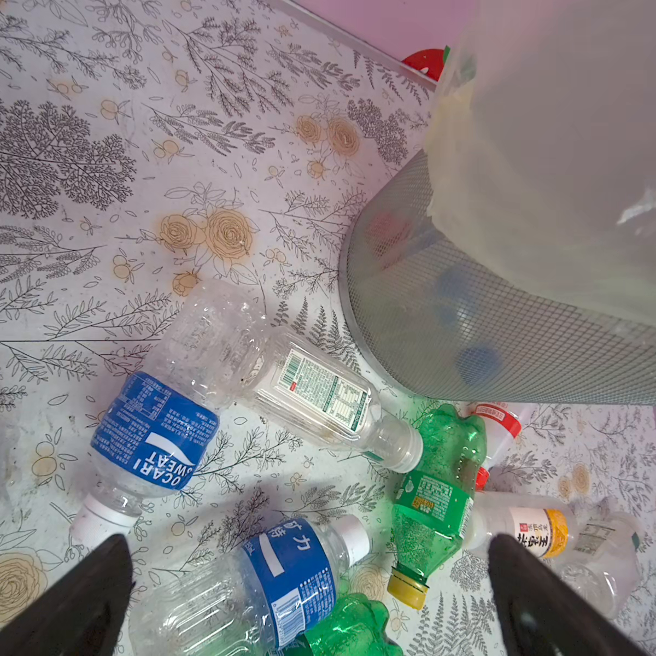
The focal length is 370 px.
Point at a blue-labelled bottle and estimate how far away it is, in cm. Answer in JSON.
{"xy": [159, 425], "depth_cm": 20.8}
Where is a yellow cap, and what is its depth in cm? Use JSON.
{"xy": [406, 589], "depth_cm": 29.9}
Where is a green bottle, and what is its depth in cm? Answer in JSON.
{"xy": [432, 502], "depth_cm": 30.7}
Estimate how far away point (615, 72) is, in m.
0.118
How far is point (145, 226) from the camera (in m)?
0.280
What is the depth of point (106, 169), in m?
0.274
